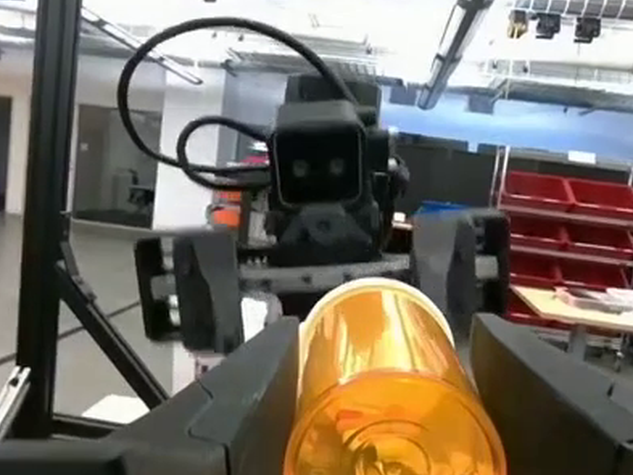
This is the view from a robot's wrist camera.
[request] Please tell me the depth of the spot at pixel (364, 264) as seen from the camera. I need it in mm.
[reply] 262 mm
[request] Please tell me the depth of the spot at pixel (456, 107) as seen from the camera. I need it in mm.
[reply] 4923 mm
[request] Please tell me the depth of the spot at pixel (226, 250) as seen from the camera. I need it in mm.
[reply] 240 mm
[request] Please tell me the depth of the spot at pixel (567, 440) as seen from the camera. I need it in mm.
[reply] 68 mm
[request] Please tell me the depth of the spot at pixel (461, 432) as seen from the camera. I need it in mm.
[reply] 87 mm
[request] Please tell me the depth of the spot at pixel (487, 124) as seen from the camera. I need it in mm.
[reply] 4870 mm
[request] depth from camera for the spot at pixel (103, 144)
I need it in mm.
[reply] 5189 mm
